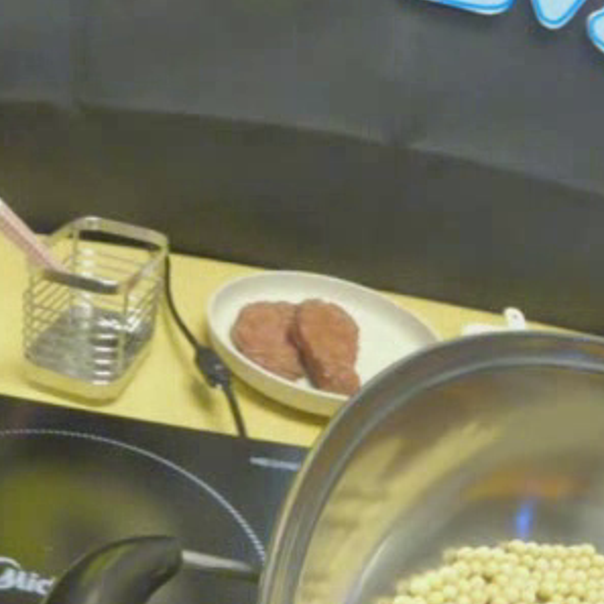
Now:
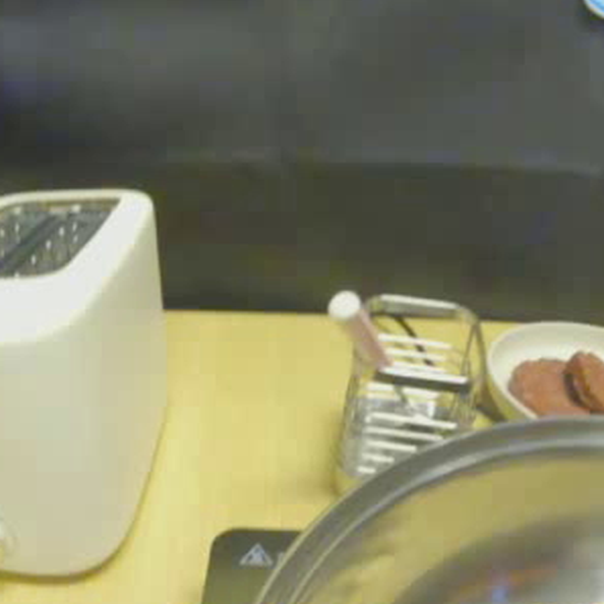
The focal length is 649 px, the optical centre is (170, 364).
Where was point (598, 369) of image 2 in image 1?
[330, 317]
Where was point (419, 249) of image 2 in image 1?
[196, 194]
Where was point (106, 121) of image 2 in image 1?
out of view
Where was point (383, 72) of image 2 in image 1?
[178, 34]
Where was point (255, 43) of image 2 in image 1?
[67, 3]
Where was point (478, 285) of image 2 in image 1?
[252, 234]
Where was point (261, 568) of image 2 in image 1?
out of view
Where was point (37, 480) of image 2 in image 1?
out of view
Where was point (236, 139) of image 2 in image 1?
[40, 84]
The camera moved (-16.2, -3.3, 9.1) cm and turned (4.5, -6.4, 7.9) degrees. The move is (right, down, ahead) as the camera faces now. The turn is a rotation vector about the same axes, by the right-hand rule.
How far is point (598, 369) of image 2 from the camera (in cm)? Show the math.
Same point in image 1: (330, 317)
Lens distortion: too large to triangulate
Depth by eye ≈ 46.8 cm
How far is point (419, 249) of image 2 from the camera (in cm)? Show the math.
Same point in image 1: (196, 194)
Lens distortion: too large to triangulate
Depth by eye ≈ 58.6 cm
